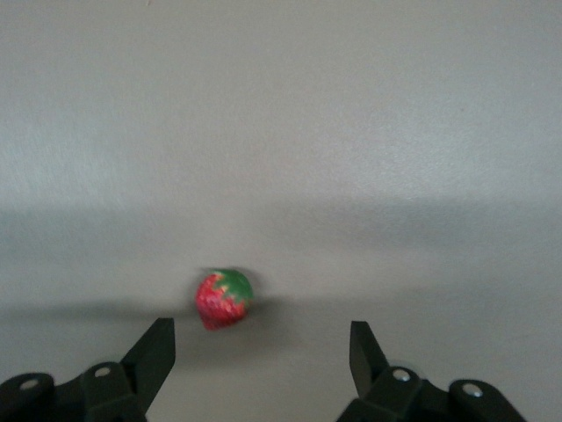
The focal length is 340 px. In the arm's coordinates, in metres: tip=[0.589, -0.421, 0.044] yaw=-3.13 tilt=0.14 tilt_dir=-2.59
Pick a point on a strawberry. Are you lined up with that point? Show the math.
Strawberry: at (225, 294)
Spot straight below the gripper: (258, 314)
Error right in the image ≈ -0.019 m
Error up in the image ≈ 0.016 m
Image right, in the arm's axes = (cos(yaw), sin(yaw)) = (cos(-3.13), sin(-3.13)) = (-1.000, -0.012)
Image up, in the arm's axes = (-sin(yaw), cos(yaw)) = (0.012, -1.000)
Move = error right × image right + error up × image up = -0.019 × (-1.000, -0.012) + 0.016 × (0.012, -1.000) = (0.019, -0.016) m
New position = tip + move = (0.589, -0.421) + (0.019, -0.016) = (0.608, -0.437) m
Distance to move = √(0.019² + (-0.016)²) = 0.025 m
Lined up (within 0.02 m)? 0.025 ≥ 0.02, so no
